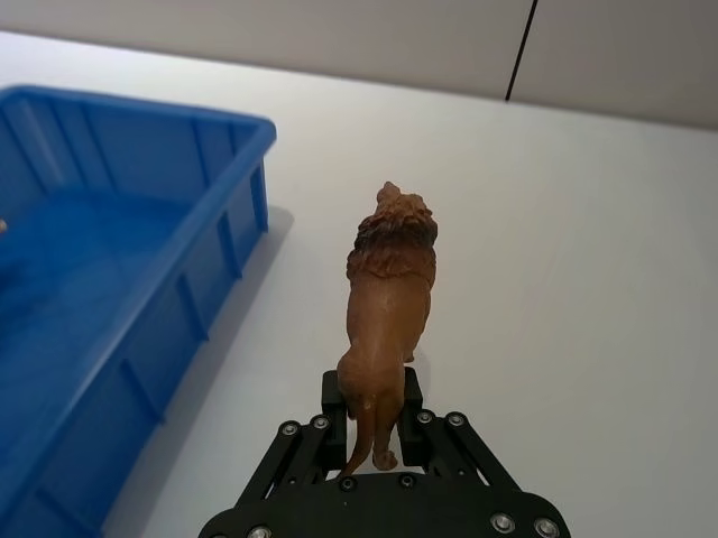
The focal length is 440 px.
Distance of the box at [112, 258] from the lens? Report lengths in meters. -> 0.270 m
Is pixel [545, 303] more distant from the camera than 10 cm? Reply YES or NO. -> YES
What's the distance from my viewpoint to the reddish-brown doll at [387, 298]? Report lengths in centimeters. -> 15.5 cm
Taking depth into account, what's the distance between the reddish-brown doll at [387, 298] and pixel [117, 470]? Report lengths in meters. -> 0.129 m
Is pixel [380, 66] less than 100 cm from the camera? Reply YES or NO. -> YES
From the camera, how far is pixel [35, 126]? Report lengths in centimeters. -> 28.4 cm
